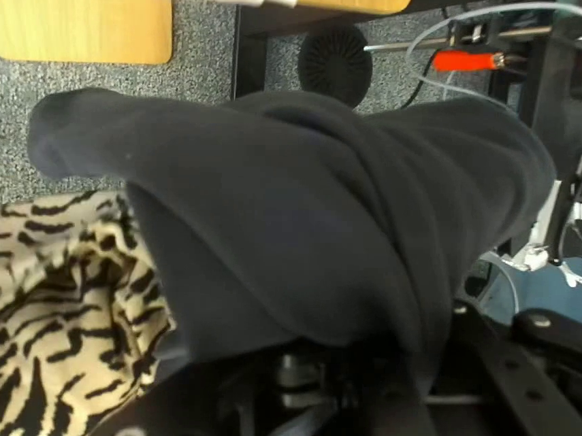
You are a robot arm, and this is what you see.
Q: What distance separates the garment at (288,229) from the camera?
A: 106 mm
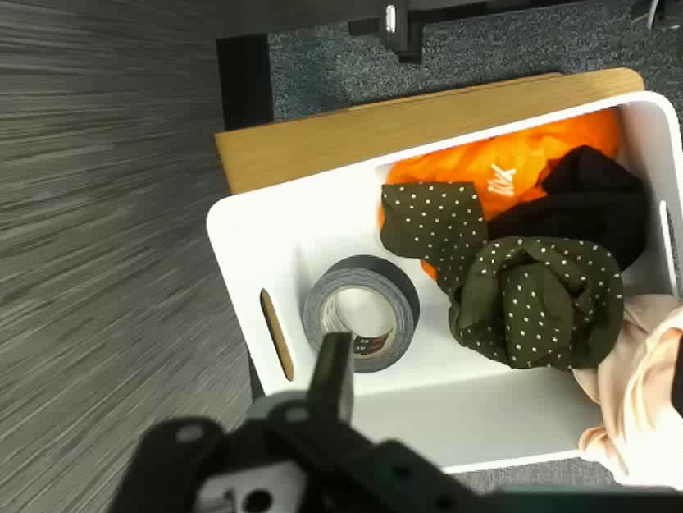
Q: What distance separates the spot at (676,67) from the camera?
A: 1138 mm
